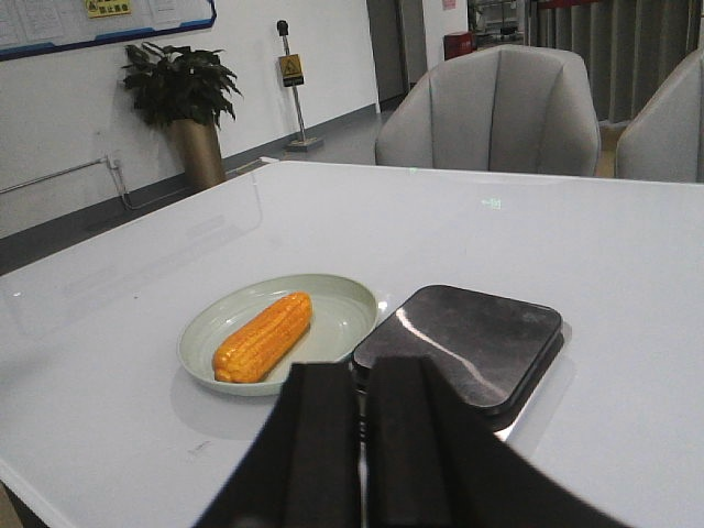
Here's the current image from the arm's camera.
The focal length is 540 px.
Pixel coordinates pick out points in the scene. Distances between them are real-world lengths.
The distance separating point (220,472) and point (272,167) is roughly 88.3cm.
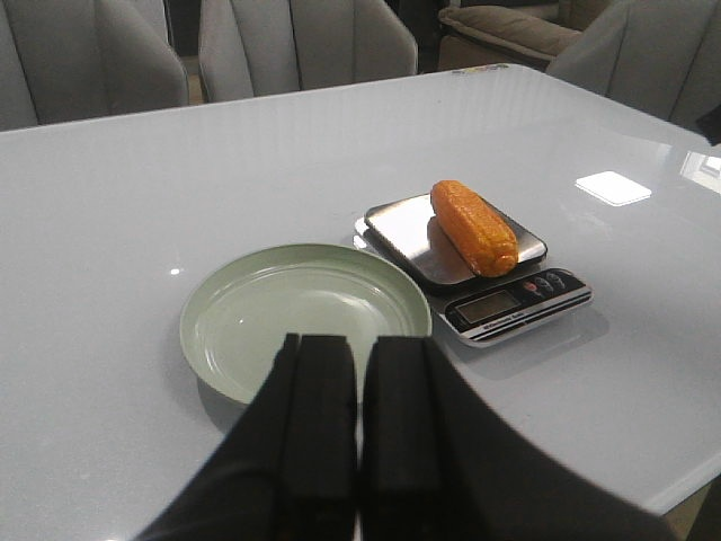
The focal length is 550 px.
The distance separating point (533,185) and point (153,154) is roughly 50.1cm.
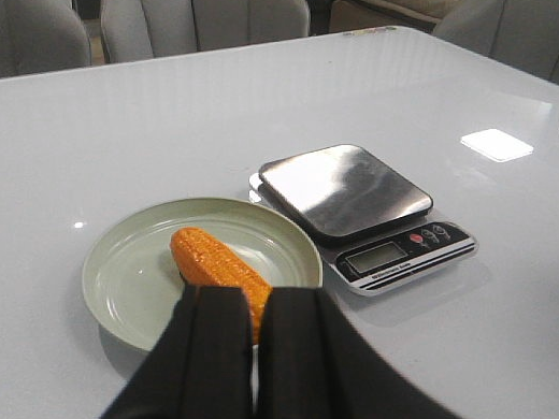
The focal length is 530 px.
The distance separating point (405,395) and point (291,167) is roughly 49.1cm.
